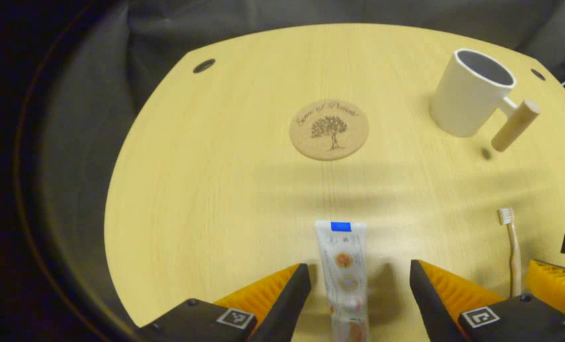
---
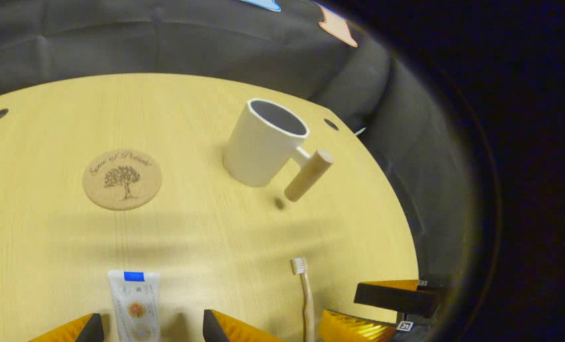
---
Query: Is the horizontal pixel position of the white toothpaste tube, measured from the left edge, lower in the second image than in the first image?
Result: yes
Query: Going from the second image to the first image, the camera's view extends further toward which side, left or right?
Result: left
